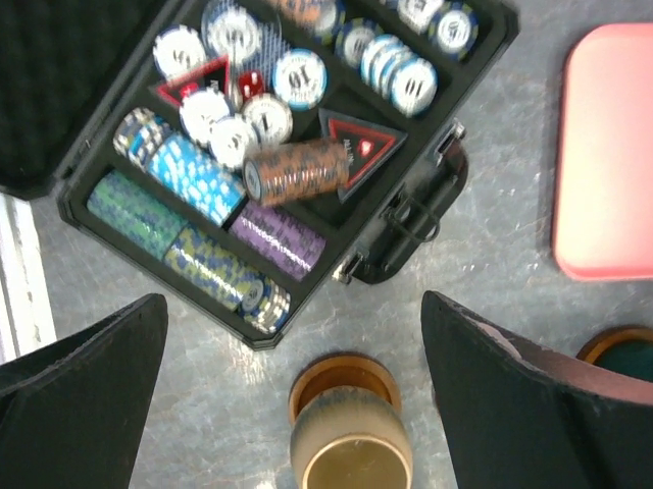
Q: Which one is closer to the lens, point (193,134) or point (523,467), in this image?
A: point (523,467)
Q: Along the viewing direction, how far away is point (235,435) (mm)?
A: 430
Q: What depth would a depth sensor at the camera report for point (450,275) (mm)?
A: 422
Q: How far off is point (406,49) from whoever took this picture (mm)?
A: 341
